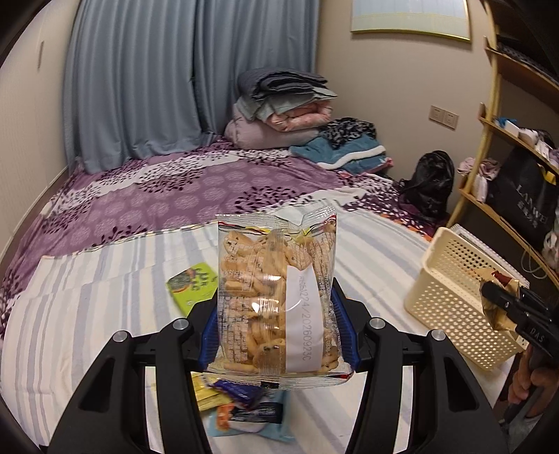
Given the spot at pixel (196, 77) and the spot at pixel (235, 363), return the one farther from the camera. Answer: the spot at pixel (196, 77)
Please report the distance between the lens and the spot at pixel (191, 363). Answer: approx. 6.0 cm
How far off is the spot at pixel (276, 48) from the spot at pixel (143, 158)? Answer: approx. 127.1 cm
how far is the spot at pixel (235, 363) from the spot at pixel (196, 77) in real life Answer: approx. 146.2 cm
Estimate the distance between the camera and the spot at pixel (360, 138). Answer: approx. 118.0 cm
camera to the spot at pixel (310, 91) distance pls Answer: approx. 110.3 cm
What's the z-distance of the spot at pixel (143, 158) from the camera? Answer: approx. 113.2 cm
